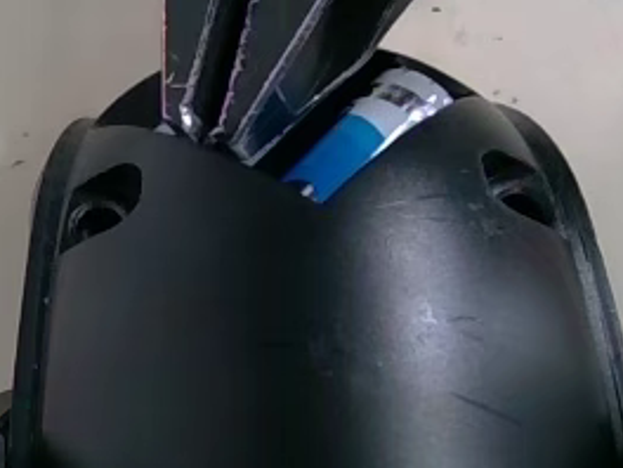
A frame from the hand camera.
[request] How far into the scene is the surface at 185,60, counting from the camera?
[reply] 9.0 centimeters
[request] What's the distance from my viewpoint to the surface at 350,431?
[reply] 7.9 centimeters
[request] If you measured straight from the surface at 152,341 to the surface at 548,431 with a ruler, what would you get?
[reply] 3.6 centimeters
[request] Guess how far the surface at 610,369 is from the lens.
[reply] 9.0 centimeters
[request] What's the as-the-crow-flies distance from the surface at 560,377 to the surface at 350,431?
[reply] 2.1 centimeters
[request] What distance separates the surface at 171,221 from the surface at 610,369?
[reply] 4.4 centimeters
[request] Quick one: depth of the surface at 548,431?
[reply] 8.3 centimeters
